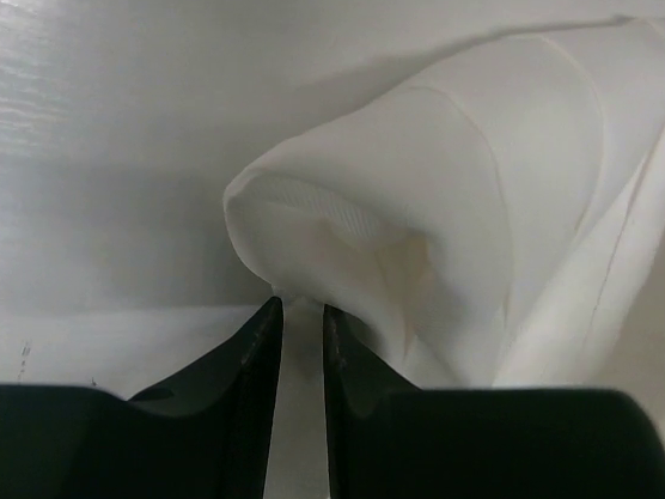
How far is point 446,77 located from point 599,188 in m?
0.072

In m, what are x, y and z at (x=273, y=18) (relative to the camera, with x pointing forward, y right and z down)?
(0.112, -0.014, -0.055)

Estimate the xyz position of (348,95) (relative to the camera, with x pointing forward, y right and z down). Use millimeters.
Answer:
(128, 4, -42)

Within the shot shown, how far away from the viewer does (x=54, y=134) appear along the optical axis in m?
0.106

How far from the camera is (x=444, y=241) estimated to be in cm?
13.5

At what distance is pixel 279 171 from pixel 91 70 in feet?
0.160

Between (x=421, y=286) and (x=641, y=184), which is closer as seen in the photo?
(x=421, y=286)

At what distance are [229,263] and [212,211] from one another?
0.059 ft

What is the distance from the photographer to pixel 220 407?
66 mm

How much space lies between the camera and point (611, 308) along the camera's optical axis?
214mm

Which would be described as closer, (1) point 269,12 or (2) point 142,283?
(1) point 269,12

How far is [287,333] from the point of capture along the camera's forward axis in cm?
15.1

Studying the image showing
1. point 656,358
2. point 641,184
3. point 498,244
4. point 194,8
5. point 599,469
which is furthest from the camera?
point 656,358

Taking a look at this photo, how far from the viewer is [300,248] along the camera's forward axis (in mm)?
132

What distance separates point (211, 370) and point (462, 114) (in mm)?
98

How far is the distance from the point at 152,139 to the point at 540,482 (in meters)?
0.111

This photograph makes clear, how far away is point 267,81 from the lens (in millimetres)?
119

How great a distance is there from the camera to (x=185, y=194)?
4.90 inches

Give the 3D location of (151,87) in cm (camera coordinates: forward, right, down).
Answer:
(10.9, -4.3, -3.8)

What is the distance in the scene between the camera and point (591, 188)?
161 millimetres

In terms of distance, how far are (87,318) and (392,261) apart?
3.55 inches

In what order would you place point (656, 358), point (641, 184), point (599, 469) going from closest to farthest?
point (599, 469) < point (641, 184) < point (656, 358)

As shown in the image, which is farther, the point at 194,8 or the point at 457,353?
the point at 457,353
